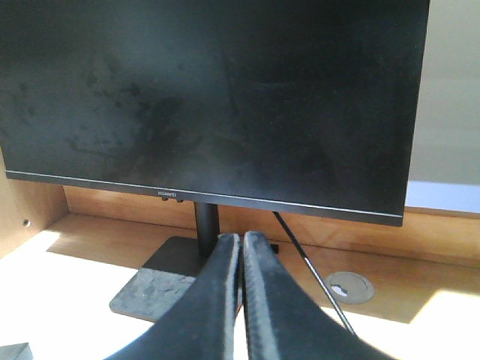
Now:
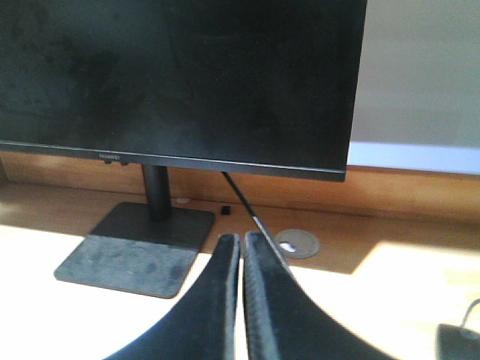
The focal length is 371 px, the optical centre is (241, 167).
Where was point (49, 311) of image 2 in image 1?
[104, 343]
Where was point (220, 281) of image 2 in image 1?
on the gripper
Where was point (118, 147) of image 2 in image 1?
[175, 185]
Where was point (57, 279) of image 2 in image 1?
[112, 311]
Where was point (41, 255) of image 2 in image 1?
[98, 286]
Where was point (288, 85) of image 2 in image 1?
[343, 128]
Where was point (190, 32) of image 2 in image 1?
[248, 80]
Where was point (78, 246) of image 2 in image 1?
[131, 278]
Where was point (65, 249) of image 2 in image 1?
[120, 281]
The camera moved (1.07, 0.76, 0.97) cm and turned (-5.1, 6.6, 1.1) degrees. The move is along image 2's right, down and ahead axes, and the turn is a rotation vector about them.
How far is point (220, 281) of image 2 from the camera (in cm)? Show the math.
In image 1: it moves with the camera, so can't triangulate
Depth by eye ~ 8.5 cm
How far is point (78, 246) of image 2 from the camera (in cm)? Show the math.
In image 1: (131, 278)
Lens distortion: small
Without the rotation = (131, 278) rotated by (5.1, -6.6, -1.1) degrees = (88, 249)
Disparity in x = 88 - 78 = 10 px
Pixels from centre = 88 - 241 = -153 px
Depth = (focal length * move right - pixels from centre * move ahead) / disparity = (371 * 1.07 - (-153) * 0.97) / 10 = (396.97 - (-148.41)) / 10 = 545.38 / 10 = 54.5 cm
